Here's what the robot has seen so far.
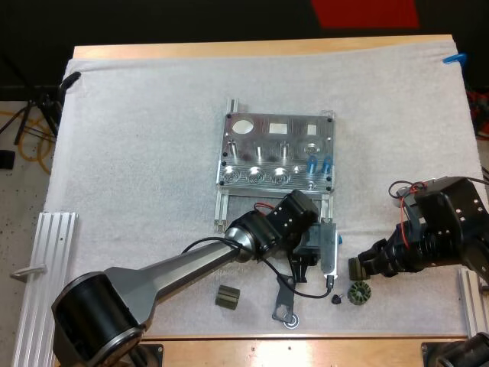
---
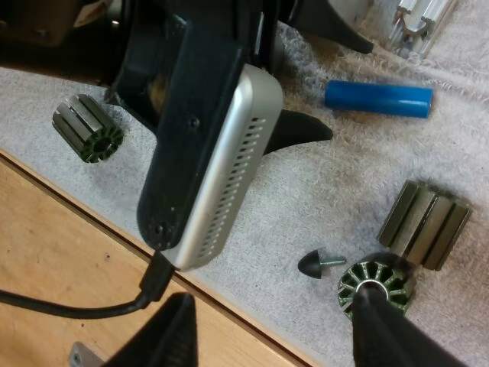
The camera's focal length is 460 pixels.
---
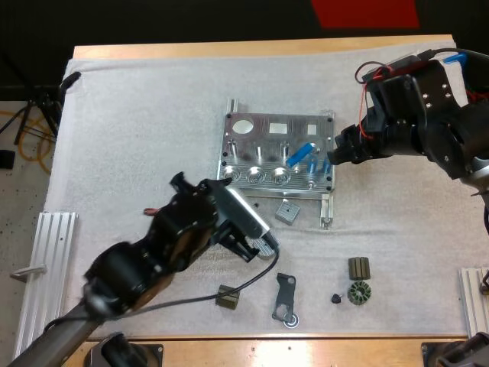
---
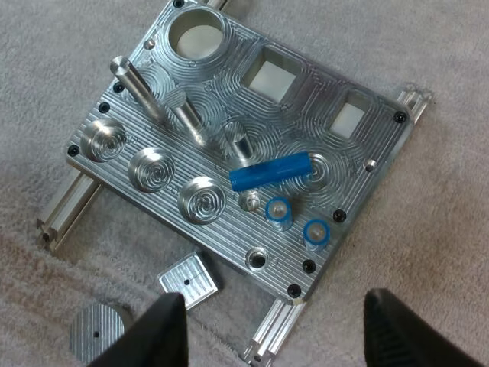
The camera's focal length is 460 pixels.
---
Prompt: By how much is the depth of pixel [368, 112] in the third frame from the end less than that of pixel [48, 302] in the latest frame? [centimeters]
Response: 13.3 cm.

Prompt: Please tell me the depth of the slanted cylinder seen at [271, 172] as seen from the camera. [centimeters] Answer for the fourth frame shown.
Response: 36.1 cm.

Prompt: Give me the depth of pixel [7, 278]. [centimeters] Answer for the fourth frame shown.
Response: 44.5 cm.

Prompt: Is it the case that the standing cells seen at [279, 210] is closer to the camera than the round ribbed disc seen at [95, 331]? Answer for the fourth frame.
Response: Yes.

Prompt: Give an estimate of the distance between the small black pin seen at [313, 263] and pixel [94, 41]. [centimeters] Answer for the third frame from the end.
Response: 19.6 cm.

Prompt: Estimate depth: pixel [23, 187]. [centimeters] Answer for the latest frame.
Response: 46.5 cm.

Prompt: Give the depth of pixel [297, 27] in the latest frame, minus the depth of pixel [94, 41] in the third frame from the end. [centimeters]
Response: 29.0 cm.

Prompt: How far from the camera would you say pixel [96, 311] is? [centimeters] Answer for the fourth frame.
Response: 40.1 cm.

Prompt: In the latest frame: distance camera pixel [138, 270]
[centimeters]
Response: 43.2 cm.

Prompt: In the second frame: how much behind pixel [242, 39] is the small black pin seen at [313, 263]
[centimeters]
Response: 11.0 cm.

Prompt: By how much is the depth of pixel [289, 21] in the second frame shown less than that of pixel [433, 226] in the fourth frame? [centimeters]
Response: 19.2 cm.

